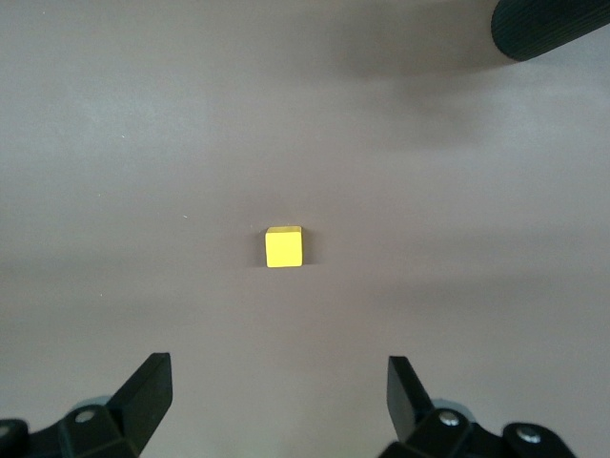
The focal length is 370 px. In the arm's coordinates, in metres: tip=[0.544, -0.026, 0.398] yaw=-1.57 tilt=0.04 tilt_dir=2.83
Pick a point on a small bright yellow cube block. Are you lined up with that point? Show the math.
Small bright yellow cube block: pixel (282, 240)
Where the gripper would land: (300, 234)
Gap right in the image ≈ -0.025 m
Gap up in the image ≈ -0.009 m
Image right, in the arm's axes = (cos(yaw), sin(yaw)) = (cos(-1.57), sin(-1.57)) = (0.001, -1.000)
Image up, in the arm's axes = (-sin(yaw), cos(yaw)) = (1.000, 0.001)
Move = gap right × image right + gap up × image up = -0.025 × (0.001, -1.000) + (-0.009) × (1.000, 0.001) = (-0.009, 0.025) m
Target = tip + move = (0.544, -0.026) + (-0.009, 0.025) = (0.535, -0.001) m
Length of the move = √((-0.009)² + 0.025²) = 0.027 m
Lined up (within 0.02 m)? 0.027 ≥ 0.02, so no
